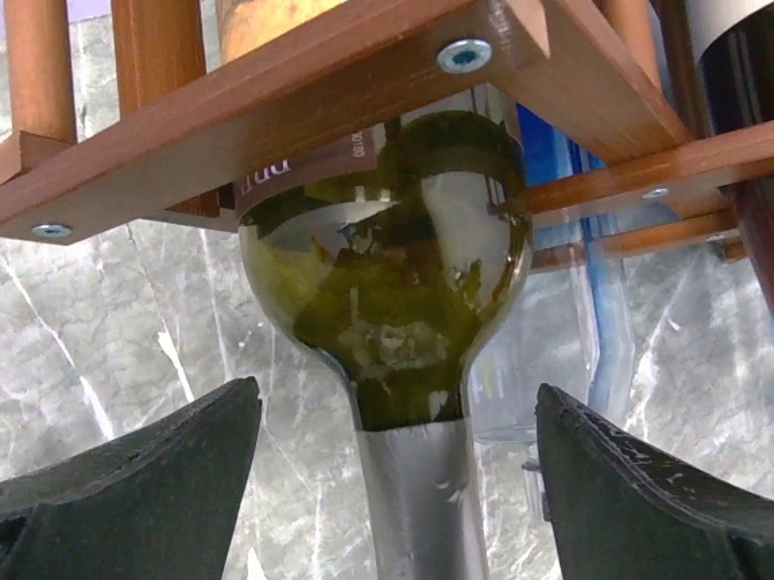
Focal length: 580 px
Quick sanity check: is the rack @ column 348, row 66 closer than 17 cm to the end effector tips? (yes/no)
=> Yes.
